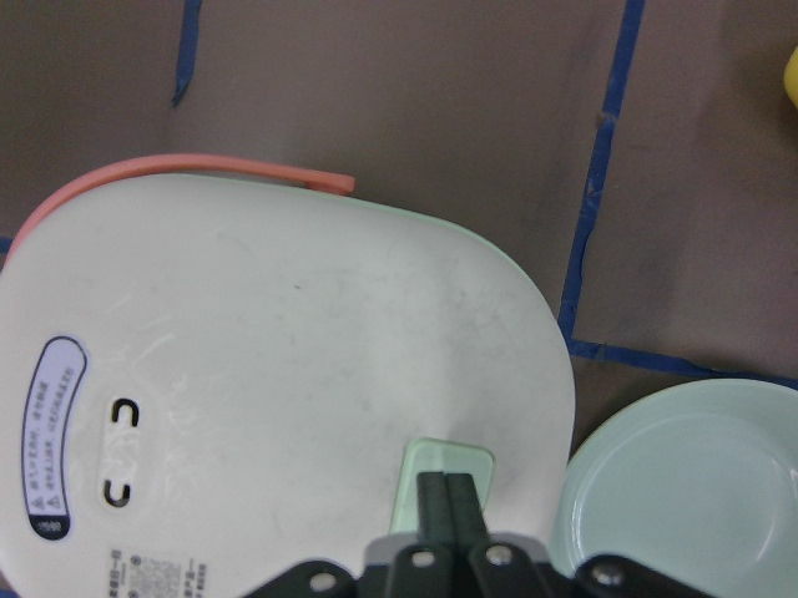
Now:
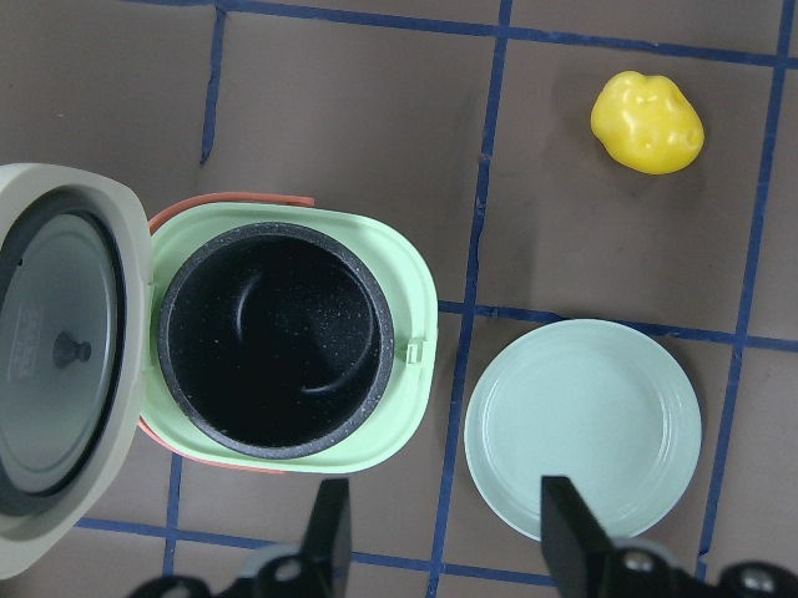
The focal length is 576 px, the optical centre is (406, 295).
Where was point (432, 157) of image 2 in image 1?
[526, 114]
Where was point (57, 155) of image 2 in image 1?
out of view
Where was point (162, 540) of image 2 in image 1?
out of view
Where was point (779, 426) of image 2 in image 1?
out of view
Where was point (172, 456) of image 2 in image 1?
hidden
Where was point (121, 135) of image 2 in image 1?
[55, 51]
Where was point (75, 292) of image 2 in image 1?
out of view
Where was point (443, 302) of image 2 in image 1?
hidden
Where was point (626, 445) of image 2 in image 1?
[772, 554]
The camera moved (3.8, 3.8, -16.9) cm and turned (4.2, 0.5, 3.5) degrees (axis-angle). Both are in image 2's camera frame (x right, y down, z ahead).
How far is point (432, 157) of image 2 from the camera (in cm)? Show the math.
In image 1: (526, 114)
Lens distortion: small
Without the rotation = (526, 114) rotated by (-4.2, -0.5, -3.5) degrees = (509, 153)
Shift in x = 509 − 432 = 77 px
Pixels from centre = 509 − 406 = 103 px
Depth = (focal length × move right − pixels from centre × move ahead) / shift = (576 × 3.8 − 103 × (-16.9)) / 77 = (2188.8 − (-1740.7)) / 77 = 3929.5 / 77 = 51.0 cm
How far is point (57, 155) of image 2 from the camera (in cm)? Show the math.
In image 1: out of view, so can't triangulate
Depth ≈ 51.3 cm
